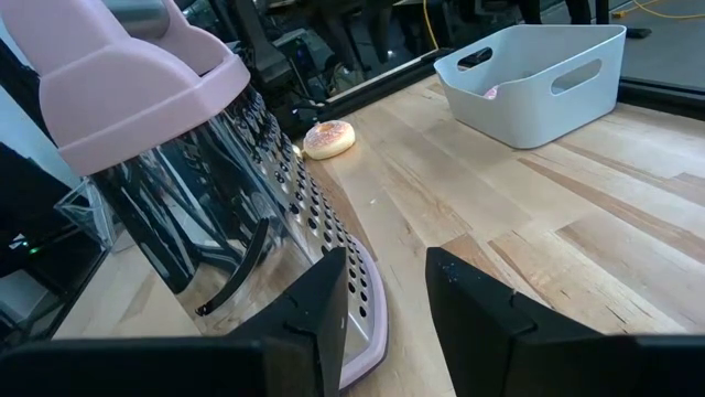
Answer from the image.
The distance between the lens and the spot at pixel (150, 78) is 15 cm.
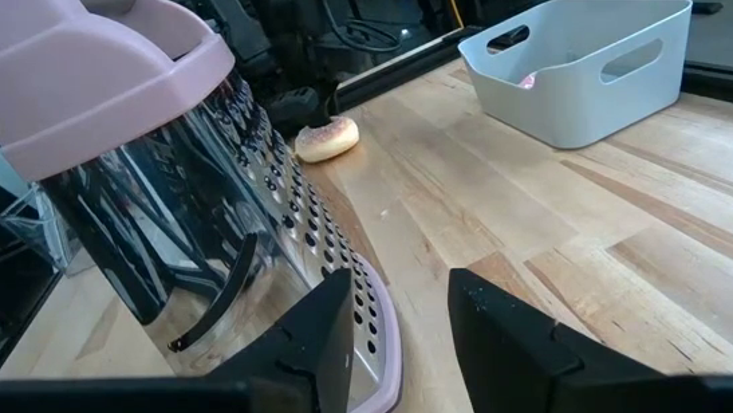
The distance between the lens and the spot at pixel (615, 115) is 38 cm.
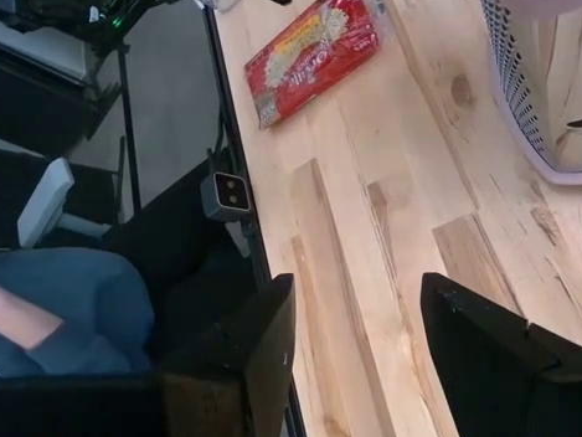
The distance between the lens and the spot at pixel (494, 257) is 30 cm.
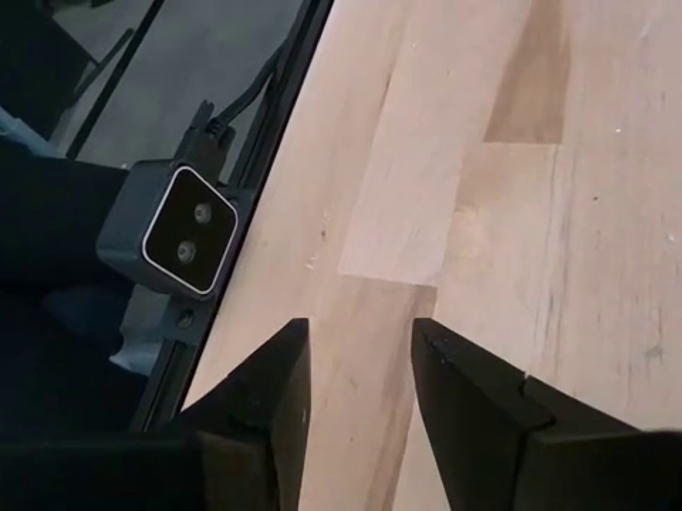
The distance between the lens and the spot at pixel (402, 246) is 19 cm.
